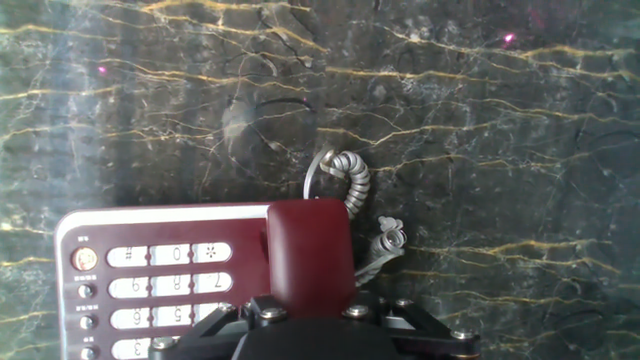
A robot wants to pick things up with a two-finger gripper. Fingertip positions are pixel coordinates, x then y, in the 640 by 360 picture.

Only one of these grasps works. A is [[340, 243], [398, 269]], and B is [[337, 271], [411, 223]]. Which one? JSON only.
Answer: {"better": "A", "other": "blocked"}

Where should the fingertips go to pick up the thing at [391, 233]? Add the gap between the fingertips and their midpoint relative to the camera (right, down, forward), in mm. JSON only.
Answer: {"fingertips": [[348, 238], [397, 260]], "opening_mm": 39, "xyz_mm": [35, 52, 315]}

